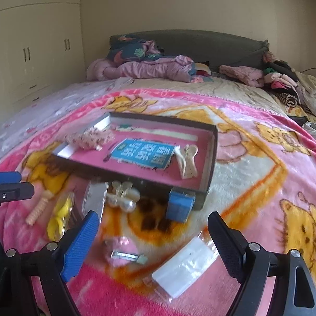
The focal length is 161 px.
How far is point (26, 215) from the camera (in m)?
0.21
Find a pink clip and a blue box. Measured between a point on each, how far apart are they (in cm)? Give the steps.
Pink clip: pixel (126, 252), depth ≈ 16.2 cm
Blue box: pixel (179, 205), depth ≈ 18.7 cm
Gap in the image plane ≈ 8.0 cm
Depth gap = 18.7 - 16.2 = 2.5 cm
Distance = sqrt(gap in the image plane^2 + depth gap^2) = sqrt(8.0^2 + 2.5^2) = 8.4 cm
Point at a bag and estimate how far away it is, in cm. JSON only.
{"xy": [60, 219], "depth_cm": 19.1}
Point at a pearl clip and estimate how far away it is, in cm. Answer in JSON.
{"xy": [123, 197], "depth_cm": 21.6}
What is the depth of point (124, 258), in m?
0.16
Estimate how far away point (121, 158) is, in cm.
31.5
